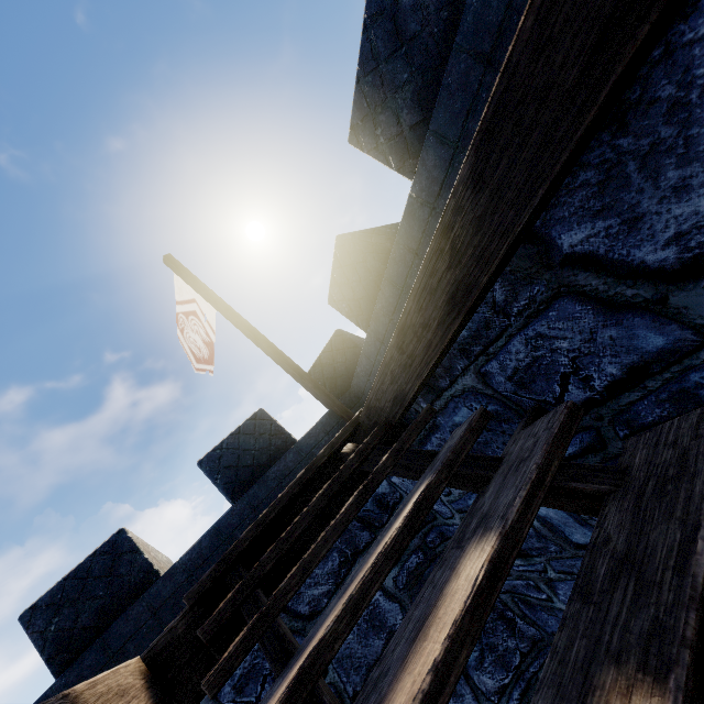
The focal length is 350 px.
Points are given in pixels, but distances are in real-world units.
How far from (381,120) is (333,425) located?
437 centimetres

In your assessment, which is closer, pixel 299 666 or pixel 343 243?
pixel 299 666

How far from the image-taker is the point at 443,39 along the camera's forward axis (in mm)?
2541

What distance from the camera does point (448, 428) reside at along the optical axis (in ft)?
7.63

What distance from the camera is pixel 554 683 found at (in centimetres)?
75

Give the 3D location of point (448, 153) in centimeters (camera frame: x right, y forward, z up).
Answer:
(75, 272, 154)

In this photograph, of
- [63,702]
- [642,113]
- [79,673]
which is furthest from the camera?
[79,673]

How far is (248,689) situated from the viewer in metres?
3.00

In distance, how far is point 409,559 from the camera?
3684 millimetres

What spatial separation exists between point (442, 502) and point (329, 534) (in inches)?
75.9

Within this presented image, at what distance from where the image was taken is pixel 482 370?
180cm

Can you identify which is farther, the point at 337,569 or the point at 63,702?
the point at 337,569

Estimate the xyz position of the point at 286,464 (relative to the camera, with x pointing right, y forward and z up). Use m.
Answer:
(-1.02, 5.49, -1.76)

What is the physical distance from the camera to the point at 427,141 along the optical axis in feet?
9.11

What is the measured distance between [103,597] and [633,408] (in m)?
6.08

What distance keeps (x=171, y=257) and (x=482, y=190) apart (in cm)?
773

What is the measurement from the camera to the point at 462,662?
79 cm

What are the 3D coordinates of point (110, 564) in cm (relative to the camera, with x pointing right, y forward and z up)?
(-324, 472, -286)

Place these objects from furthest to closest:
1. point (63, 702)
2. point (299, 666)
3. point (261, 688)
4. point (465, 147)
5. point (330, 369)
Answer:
point (330, 369) > point (261, 688) > point (465, 147) > point (63, 702) > point (299, 666)

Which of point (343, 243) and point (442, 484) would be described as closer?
point (442, 484)

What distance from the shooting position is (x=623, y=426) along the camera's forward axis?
1461mm

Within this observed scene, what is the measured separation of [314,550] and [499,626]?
10.4 ft

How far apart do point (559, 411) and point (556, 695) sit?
77cm
